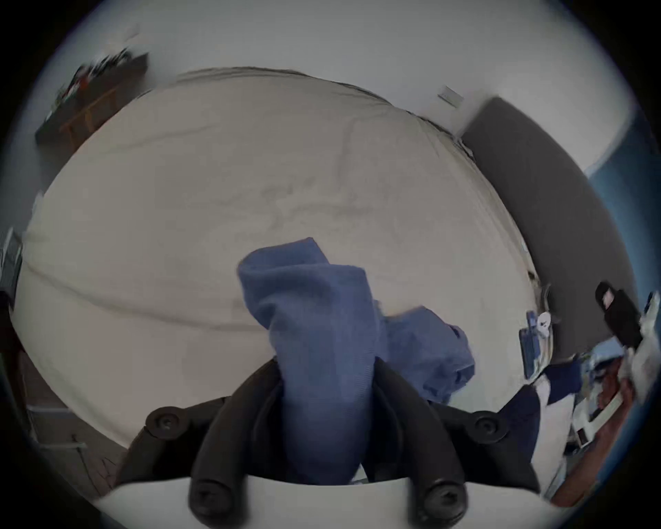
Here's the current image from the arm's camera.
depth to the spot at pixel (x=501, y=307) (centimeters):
34.8
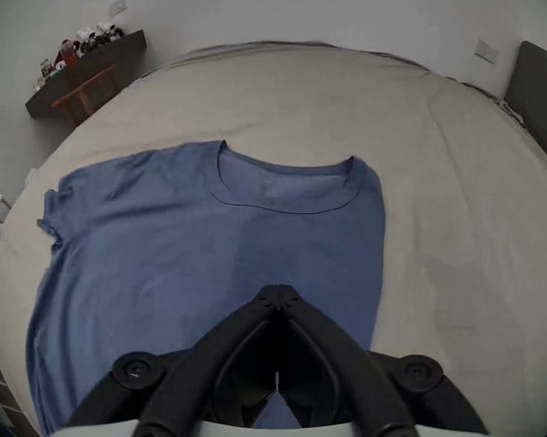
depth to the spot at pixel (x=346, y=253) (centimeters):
18.1
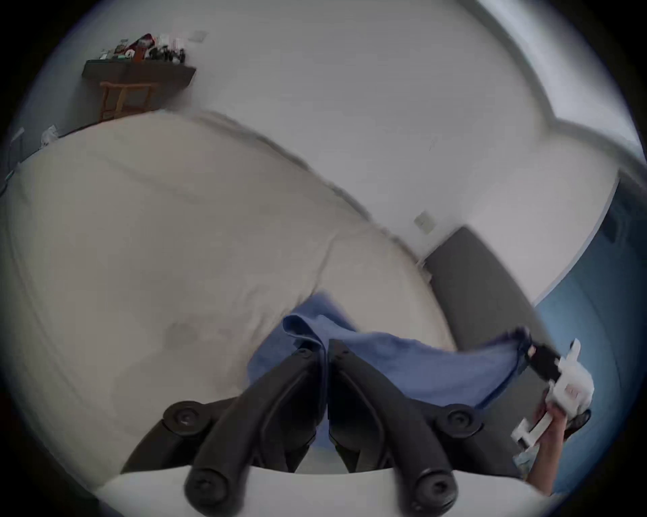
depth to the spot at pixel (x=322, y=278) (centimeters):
53.8
